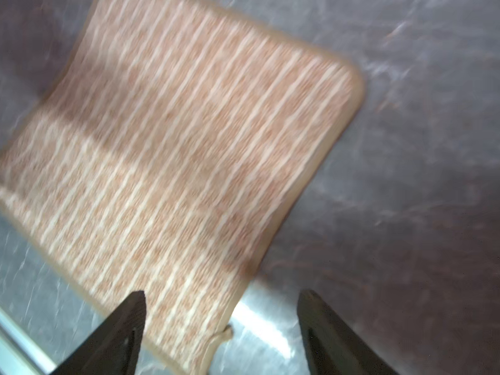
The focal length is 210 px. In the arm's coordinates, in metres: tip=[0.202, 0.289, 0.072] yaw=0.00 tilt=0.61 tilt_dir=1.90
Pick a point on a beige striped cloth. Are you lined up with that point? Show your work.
Beige striped cloth: at (154, 171)
Where the gripper would land, going straight down: (238, 267)
Gap right in the picture: about -0.069 m
Gap up in the picture: about 0.069 m
Picture right, in the arm's axes = (cos(yaw), sin(yaw)) = (cos(0.00), sin(0.00)) = (1.000, 0.000)
Picture up, in the arm's axes = (-sin(yaw), cos(yaw)) = (0.000, 1.000)
Move = gap right * picture right + gap up * picture up = -0.069 * (1.000, 0.000) + 0.069 * (0.000, 1.000) = (-0.069, 0.069) m
New position = tip + move = (0.202, 0.289) + (-0.069, 0.069) = (0.133, 0.358) m
Length of the move = sqrt((-0.069)^2 + 0.069^2) = 0.098 m
Lined up (within 0.02 m)? 0.098 >= 0.02, so no
